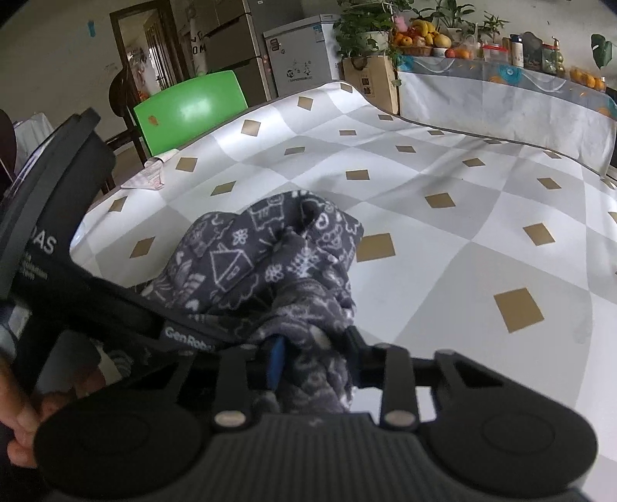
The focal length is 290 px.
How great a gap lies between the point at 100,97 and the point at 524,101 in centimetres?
389.4

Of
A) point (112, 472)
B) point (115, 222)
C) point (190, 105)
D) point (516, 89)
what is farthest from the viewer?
point (516, 89)

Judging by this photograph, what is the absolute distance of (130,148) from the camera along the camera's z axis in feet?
7.444

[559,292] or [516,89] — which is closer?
[559,292]

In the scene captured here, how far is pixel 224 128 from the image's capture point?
0.632 meters

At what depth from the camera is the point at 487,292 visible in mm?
245

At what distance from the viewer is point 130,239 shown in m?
0.463

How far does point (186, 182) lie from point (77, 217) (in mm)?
543

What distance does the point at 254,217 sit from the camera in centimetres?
23.0

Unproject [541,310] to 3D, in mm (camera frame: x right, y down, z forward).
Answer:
(219, 42, 211)

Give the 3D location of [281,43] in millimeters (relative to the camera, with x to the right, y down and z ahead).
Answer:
(-217, -1438, 1433)

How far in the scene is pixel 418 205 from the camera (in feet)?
1.365

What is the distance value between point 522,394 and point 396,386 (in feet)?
0.117

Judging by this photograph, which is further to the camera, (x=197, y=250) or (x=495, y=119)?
(x=495, y=119)

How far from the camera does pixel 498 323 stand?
0.216 meters

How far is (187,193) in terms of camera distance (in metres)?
0.538

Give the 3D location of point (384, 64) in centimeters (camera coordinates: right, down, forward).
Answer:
(36.2, -105.9, 119.8)

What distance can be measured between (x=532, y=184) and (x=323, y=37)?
1.465 metres

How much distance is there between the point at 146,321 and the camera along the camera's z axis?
106 mm

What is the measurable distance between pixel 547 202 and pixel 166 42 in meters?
4.004

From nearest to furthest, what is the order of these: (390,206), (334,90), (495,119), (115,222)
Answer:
(390,206), (115,222), (334,90), (495,119)

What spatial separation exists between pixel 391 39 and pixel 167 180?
149.1 centimetres

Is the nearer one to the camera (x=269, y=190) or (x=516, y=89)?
(x=269, y=190)
